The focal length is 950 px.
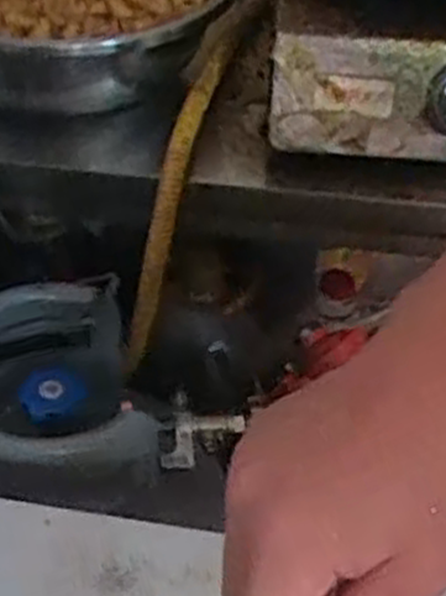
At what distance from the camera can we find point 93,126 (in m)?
0.770

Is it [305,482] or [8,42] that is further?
[8,42]

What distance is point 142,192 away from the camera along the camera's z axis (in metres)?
0.776

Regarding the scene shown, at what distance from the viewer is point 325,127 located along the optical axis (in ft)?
2.411

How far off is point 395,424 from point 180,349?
0.764 meters

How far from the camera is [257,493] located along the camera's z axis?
0.320 m

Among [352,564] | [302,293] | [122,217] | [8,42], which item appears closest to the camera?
[352,564]

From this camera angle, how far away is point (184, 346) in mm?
1086

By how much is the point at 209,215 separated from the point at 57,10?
0.704 feet

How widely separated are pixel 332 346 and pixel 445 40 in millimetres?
289

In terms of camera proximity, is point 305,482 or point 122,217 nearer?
point 305,482

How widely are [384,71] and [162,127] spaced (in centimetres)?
19.6

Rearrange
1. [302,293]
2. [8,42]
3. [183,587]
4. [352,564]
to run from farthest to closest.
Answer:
[302,293]
[8,42]
[183,587]
[352,564]

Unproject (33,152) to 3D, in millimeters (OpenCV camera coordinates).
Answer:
(-150, -115, 750)

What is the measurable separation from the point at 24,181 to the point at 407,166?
301mm

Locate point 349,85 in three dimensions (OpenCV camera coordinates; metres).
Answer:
(0.095, -0.160, 0.724)

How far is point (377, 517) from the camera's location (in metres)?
0.312

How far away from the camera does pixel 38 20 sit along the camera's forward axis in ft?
2.540

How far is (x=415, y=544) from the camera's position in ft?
1.024

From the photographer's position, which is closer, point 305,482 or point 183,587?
point 305,482

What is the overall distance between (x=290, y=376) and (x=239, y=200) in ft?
0.581

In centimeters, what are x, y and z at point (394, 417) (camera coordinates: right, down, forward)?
(5.9, 4.1, 33.1)

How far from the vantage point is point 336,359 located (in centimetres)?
86.5
